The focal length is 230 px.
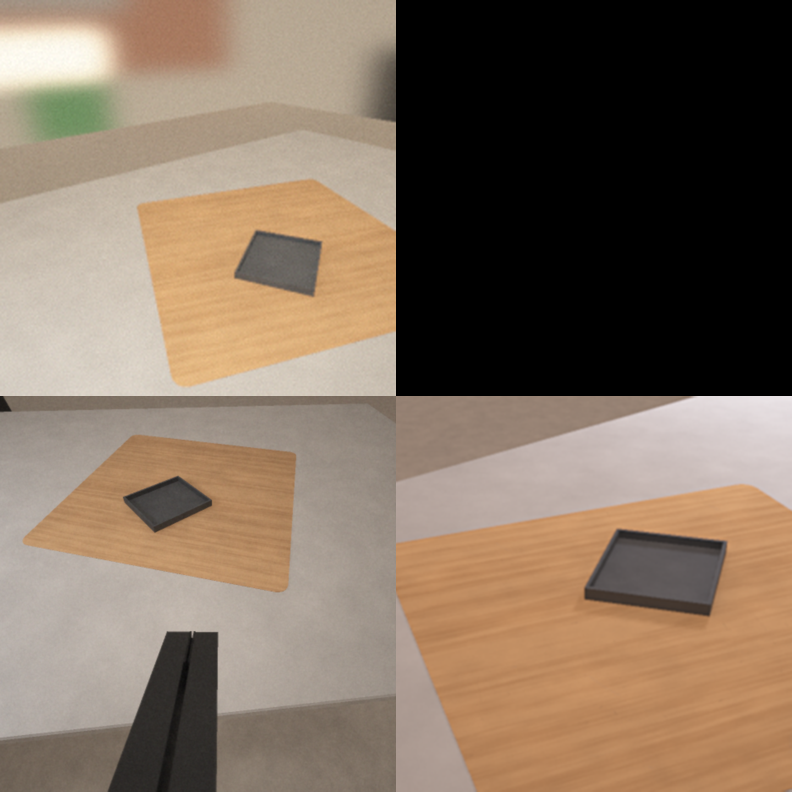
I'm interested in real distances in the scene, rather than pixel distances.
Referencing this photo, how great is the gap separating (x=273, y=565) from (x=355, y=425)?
0.590 meters

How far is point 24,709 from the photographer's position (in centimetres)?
23.0

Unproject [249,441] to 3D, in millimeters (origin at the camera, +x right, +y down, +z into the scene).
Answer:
(125, -365, 552)

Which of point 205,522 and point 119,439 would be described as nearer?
point 205,522

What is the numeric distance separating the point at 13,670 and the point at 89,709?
0.315 ft

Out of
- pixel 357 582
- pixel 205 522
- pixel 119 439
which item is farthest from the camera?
pixel 119 439

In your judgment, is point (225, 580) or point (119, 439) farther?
point (119, 439)

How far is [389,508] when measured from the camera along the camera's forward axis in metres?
0.386

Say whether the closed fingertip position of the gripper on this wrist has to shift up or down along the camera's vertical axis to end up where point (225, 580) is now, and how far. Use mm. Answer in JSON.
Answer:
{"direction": "up", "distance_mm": 40}

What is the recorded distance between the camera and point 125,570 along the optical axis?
327 mm

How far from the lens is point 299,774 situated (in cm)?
83.9

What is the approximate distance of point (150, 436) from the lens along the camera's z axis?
579 millimetres

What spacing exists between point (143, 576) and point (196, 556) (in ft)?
0.257

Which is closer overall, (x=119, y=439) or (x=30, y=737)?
(x=30, y=737)

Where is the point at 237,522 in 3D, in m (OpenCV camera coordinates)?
(0.064, -0.116, 0.376)

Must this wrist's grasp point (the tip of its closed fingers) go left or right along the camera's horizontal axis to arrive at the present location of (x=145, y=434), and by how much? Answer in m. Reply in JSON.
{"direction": "left", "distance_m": 0.129}

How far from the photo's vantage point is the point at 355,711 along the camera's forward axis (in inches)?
37.20

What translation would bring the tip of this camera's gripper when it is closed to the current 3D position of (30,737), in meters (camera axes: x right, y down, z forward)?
(-0.146, 0.105, 0.121)

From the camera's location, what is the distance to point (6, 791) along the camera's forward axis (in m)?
0.880

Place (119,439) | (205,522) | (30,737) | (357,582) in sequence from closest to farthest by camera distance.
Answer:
1. (30,737)
2. (357,582)
3. (205,522)
4. (119,439)

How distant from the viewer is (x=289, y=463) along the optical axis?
0.485m

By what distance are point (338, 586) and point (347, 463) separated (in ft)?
1.172

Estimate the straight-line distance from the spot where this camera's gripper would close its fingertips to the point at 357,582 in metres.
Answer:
0.295

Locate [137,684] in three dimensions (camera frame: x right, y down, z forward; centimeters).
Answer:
(-6.0, 9.0, 23.7)

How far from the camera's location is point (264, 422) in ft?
2.029

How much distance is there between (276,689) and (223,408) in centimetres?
79.8

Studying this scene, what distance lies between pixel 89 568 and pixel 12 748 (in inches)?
41.46
